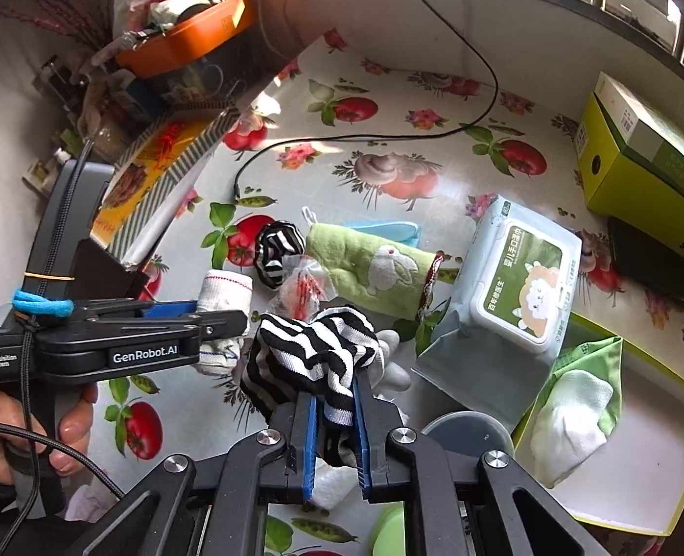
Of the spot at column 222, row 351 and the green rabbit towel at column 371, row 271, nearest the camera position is the spot at column 222, row 351.
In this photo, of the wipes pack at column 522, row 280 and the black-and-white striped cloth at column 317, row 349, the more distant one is the wipes pack.
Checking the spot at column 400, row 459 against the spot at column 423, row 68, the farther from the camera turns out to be the spot at column 423, row 68.
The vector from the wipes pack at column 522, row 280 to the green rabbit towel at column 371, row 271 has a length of 117 mm.
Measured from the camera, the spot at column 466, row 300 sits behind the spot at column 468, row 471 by 127 mm.
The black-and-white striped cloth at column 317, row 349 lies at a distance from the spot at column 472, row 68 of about 498 mm.
